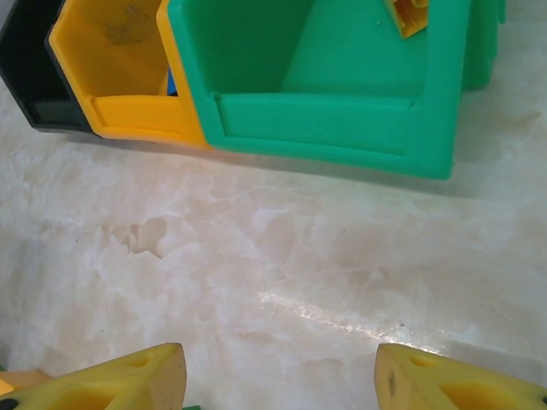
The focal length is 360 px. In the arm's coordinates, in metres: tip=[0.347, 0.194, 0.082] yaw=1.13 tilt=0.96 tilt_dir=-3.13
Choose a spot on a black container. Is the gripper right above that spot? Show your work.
Black container: at (43, 96)
Spot straight below the gripper: (371, 364)
Offset right in the image ~ -0.264 m
Offset up in the image ~ 0.230 m
Image right, in the arm's axes = (cos(yaw), sin(yaw)) = (cos(1.13), sin(1.13)) = (0.427, 0.904)
Image up, in the arm's axes = (-sin(yaw), cos(yaw)) = (-0.904, 0.427)
Move = offset right * image right + offset up * image up = -0.264 * (0.427, 0.904) + 0.230 * (-0.904, 0.427) = (-0.321, -0.140) m
New position = tip + move = (0.347, 0.194) + (-0.321, -0.140) = (0.026, 0.054) m
Distance to move = sqrt((-0.321)**2 + (-0.140)**2) = 0.350 m
Lined up (within 0.02 m)? 0.350 >= 0.02, so no
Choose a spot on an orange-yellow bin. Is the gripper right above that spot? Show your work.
Orange-yellow bin: at (107, 46)
Spot straight below the gripper: (371, 364)
Offset right in the image ~ -0.143 m
Offset up in the image ~ 0.205 m
Image right, in the arm's axes = (cos(yaw), sin(yaw)) = (cos(1.13), sin(1.13)) = (0.427, 0.904)
Image up, in the arm's axes = (-sin(yaw), cos(yaw)) = (-0.904, 0.427)
Move = offset right * image right + offset up * image up = -0.143 * (0.427, 0.904) + 0.205 * (-0.904, 0.427) = (-0.246, -0.042) m
New position = tip + move = (0.347, 0.194) + (-0.246, -0.042) = (0.101, 0.152) m
Distance to move = sqrt((-0.246)**2 + (-0.042)**2) = 0.250 m
Lined up (within 0.02 m)? 0.250 >= 0.02, so no
